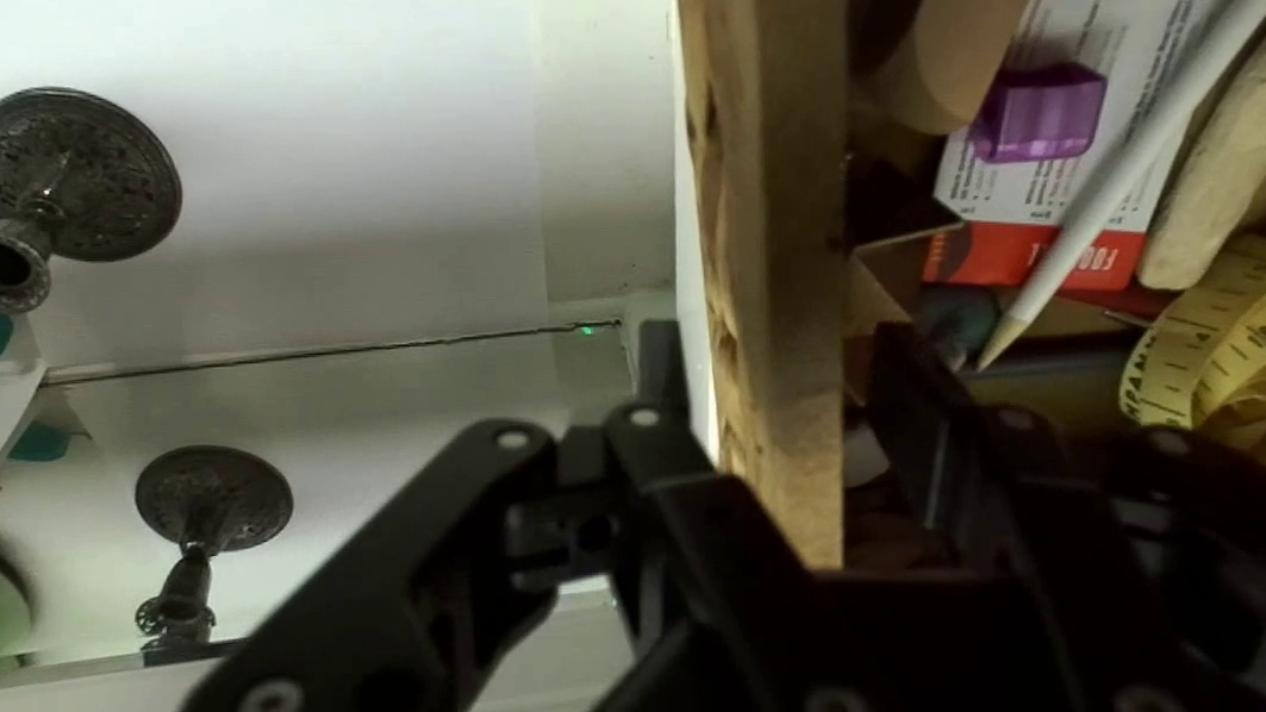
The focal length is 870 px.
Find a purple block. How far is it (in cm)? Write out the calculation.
Position in the image: (1045, 113)
Endpoints: (1035, 68), (1042, 160)
Apparent size = √((1042 - 1035)² + (160 - 68)²) = 92 px
Real size ≈ 2.1 cm
Distance = focal length · real size / apparent size = 870 · 2.1 / 92 = 19.9 cm
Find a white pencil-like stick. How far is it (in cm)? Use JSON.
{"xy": [1182, 106], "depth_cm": 20.9}
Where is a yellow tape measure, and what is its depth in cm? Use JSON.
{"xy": [1217, 356], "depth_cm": 23.1}
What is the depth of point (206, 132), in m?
0.43
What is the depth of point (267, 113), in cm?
42.9
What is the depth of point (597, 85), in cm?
44.3
